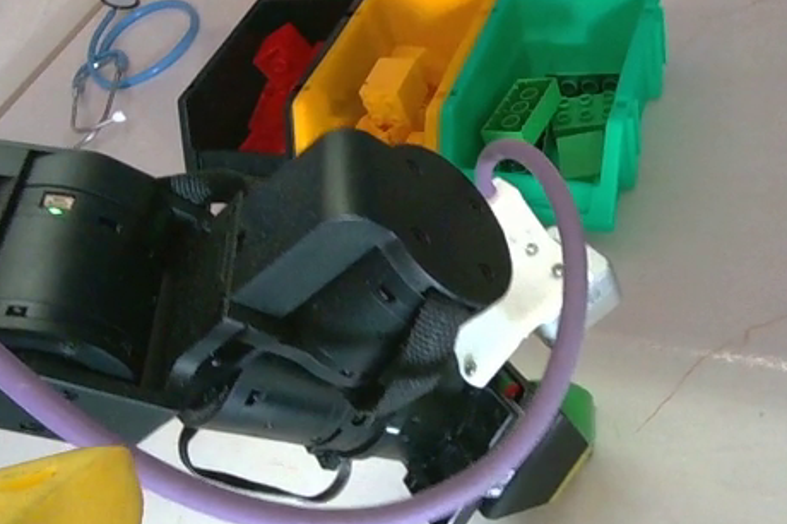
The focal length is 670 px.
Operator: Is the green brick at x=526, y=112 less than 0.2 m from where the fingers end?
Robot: Nope
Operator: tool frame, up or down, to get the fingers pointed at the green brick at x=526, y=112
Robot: Down
